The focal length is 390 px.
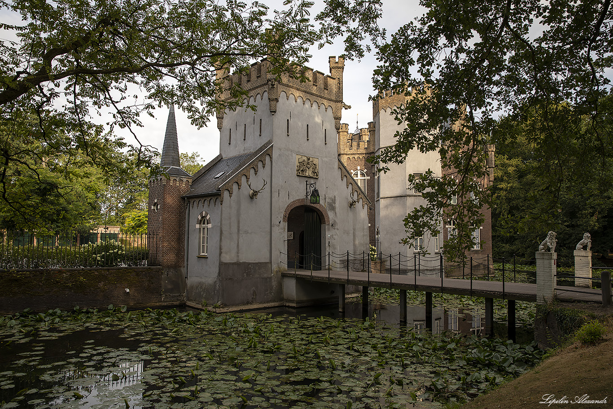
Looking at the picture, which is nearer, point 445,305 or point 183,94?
point 183,94

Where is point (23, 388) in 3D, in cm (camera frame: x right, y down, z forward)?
(-495, 321, 682)

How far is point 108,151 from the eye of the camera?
9352 millimetres

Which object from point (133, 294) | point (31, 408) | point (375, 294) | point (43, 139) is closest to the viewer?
point (31, 408)

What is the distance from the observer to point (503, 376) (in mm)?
7238

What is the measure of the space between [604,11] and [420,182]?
3427mm

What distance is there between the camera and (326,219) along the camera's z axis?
18.4 m

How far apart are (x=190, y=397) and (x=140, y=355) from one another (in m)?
3.05

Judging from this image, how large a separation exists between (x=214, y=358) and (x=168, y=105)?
19.5ft

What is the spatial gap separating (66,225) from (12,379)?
1307 centimetres

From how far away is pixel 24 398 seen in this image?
6320 mm

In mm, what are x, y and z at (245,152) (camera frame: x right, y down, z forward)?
(-2891, -2435, 18406)

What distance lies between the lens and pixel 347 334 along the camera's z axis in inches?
426

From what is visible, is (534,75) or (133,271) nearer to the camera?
(534,75)

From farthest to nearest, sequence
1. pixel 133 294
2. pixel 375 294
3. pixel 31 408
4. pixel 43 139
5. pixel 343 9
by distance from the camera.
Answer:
pixel 375 294 → pixel 133 294 → pixel 43 139 → pixel 343 9 → pixel 31 408

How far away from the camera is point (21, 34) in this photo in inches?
282

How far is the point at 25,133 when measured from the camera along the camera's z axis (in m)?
7.80

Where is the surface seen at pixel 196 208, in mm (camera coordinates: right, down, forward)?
(-4716, 154, 16766)

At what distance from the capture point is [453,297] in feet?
59.0

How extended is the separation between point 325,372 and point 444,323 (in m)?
6.36

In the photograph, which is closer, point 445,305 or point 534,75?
point 534,75

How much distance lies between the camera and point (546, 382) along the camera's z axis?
5.32m

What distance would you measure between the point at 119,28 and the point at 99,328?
832cm
